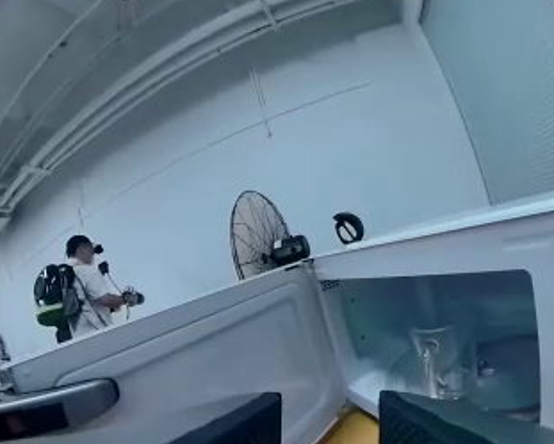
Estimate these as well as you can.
**Question:** Which would the camera see as farther away: the surface at column 211, row 387 or the surface at column 312, row 207?
**Answer:** the surface at column 312, row 207

**Question:** which is deeper the surface at column 401, row 222 or the surface at column 211, row 254
**Answer:** the surface at column 211, row 254

**Question:** Give the depth of the surface at column 219, row 222 relative to the camera.
**Answer:** 233 cm

**Question:** depth from camera for the surface at column 360, row 22
**Answer:** 200 cm

**Question:** is the surface at column 227, row 213 closer than 540 cm to the camera
**Answer:** yes

**Question:** I want to know how far the surface at column 211, row 387 is from the surface at column 219, row 222.
**Answer:** 213 cm

